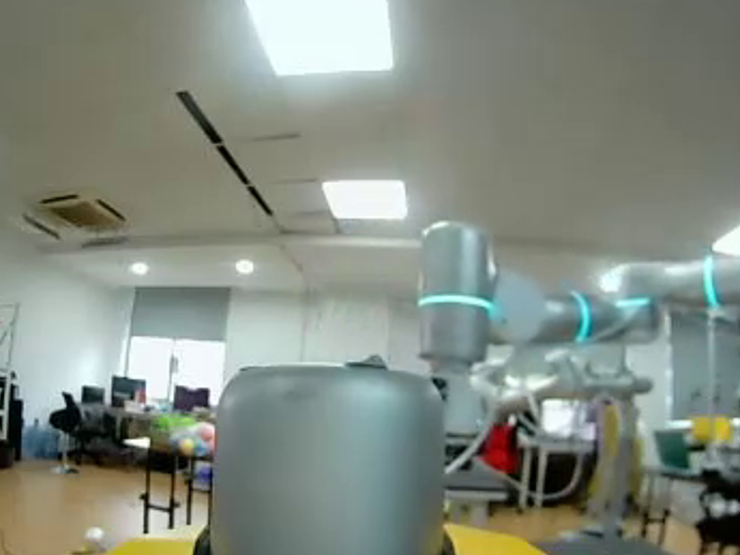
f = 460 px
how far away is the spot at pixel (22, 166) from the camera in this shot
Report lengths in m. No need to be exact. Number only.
2.8
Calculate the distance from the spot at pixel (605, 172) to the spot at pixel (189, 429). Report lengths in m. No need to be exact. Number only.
3.1
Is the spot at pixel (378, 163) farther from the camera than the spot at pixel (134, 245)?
No
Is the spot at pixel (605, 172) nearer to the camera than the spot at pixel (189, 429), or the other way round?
spot at pixel (189, 429)
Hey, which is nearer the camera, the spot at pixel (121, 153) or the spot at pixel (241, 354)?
spot at pixel (121, 153)
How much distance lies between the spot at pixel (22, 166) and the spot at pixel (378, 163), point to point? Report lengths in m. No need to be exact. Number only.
2.8
